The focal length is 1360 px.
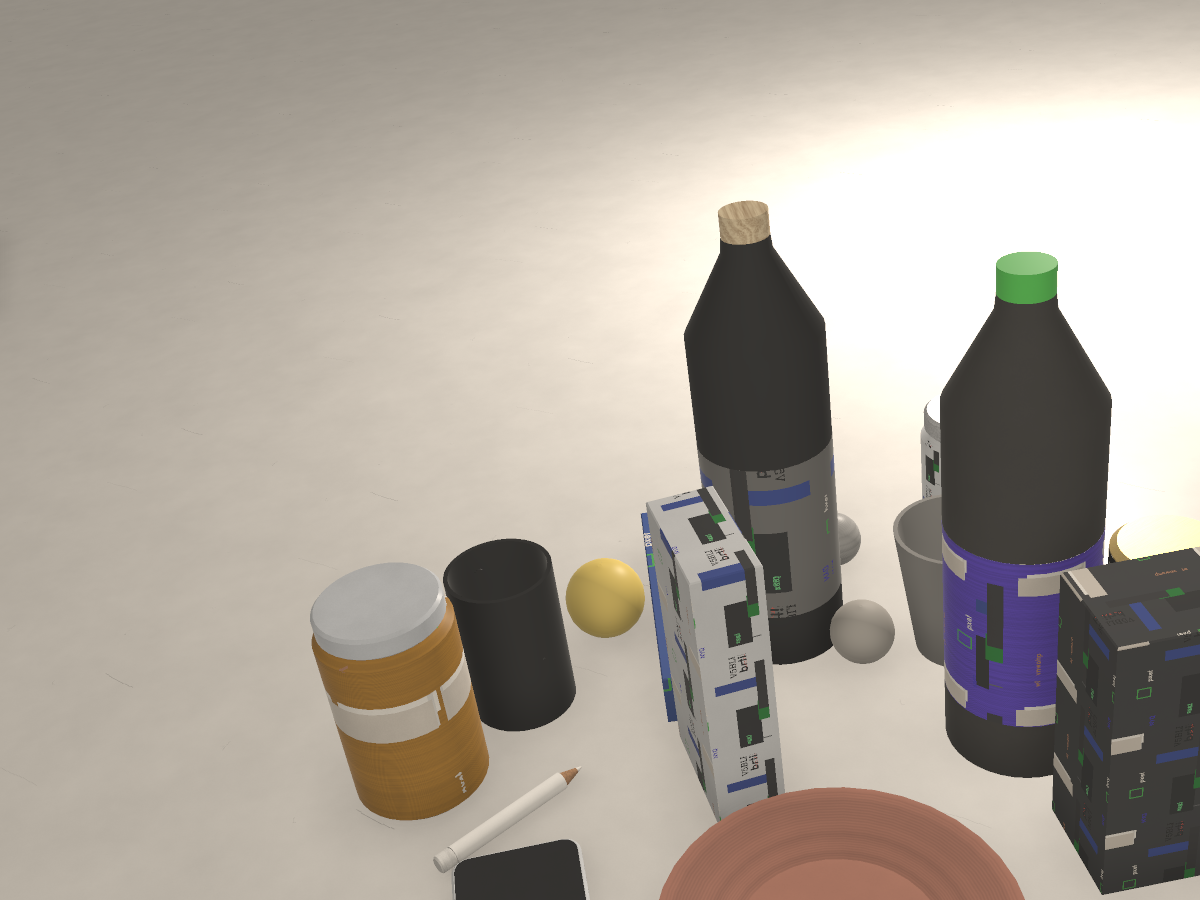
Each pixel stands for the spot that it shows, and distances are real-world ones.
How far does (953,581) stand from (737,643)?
133 millimetres

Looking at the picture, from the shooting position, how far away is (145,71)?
2.854 meters

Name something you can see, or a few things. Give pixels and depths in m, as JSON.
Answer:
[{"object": "mug", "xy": [512, 633], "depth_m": 0.863}, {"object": "jar", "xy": [399, 690], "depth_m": 0.788}]

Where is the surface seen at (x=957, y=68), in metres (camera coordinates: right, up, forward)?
(0.542, 0.578, 2.058)

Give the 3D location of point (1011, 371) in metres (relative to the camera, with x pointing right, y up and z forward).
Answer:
(0.210, 0.040, 0.691)

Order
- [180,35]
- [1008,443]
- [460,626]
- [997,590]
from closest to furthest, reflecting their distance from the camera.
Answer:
[1008,443] < [997,590] < [460,626] < [180,35]

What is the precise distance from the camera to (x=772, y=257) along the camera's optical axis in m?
0.812

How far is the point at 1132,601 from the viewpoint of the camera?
26.35 inches

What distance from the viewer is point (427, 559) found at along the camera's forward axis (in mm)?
1098

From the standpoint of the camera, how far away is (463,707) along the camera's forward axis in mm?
827

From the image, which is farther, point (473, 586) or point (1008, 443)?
point (473, 586)

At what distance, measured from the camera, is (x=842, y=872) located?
0.758m

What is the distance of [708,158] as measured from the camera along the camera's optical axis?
1.859 m

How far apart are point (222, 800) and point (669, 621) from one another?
1.065 ft

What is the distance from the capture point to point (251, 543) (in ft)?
3.798

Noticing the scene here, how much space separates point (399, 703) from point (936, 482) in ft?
1.311

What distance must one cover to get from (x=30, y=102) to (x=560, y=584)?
7.218ft
